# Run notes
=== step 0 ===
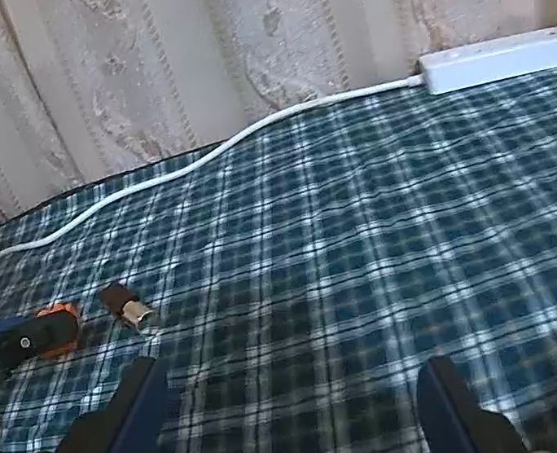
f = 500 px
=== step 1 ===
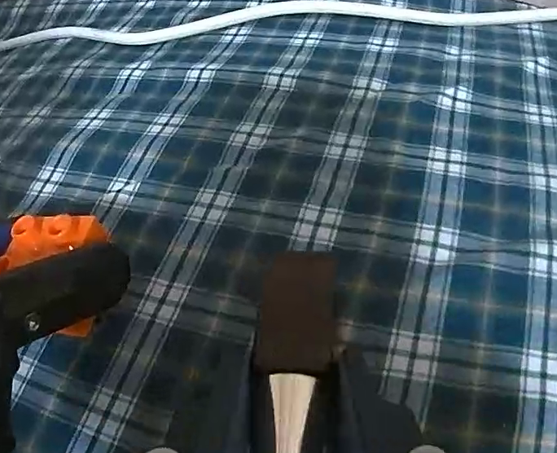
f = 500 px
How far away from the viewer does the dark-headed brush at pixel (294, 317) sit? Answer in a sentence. The dark-headed brush at pixel (294, 317) appears at a camera distance of 11.9 centimeters.
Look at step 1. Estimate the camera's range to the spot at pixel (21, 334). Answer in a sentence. The z-distance from the camera to the spot at pixel (21, 334) is 9.8 centimeters.
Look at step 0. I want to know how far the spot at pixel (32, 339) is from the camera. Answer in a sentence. The camera sees the spot at pixel (32, 339) at a depth of 22.2 centimeters.
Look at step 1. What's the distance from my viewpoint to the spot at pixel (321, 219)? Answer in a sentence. The spot at pixel (321, 219) is at a depth of 16.3 centimeters.
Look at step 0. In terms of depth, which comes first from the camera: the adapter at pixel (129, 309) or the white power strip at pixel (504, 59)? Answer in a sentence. Between the white power strip at pixel (504, 59) and the adapter at pixel (129, 309), the nearer to the camera turns out to be the adapter.
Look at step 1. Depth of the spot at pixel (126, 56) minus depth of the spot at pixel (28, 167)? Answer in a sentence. The camera's distance to the spot at pixel (126, 56) is greater than its distance to the spot at pixel (28, 167) by 4.9 centimeters.
